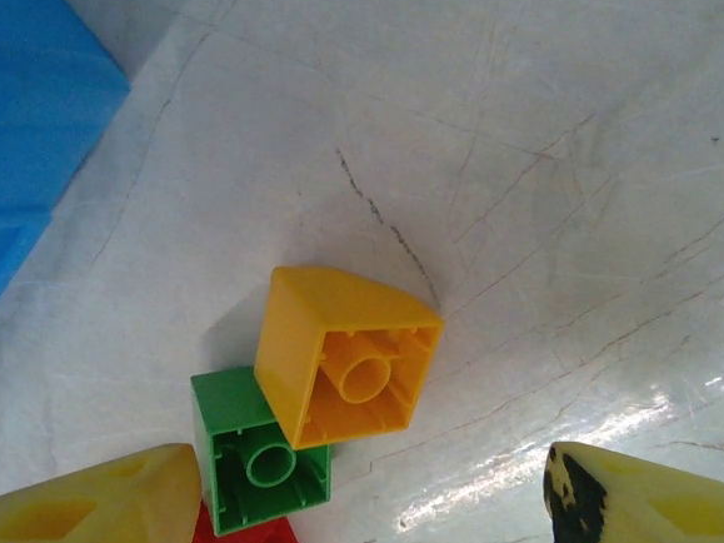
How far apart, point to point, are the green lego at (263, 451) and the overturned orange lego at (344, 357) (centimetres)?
approx 3.8 centimetres
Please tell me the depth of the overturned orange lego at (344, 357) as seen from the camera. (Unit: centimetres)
10.6 centimetres or so.
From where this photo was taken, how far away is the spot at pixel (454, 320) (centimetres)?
It's roughly 12.0 centimetres from the lens.
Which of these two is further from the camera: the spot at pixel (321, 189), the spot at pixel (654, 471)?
The spot at pixel (321, 189) lies farther out.
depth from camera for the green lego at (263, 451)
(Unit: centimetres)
Around 12.3 centimetres.
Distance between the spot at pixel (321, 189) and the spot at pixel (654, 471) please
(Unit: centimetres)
It's about 8.9 centimetres.
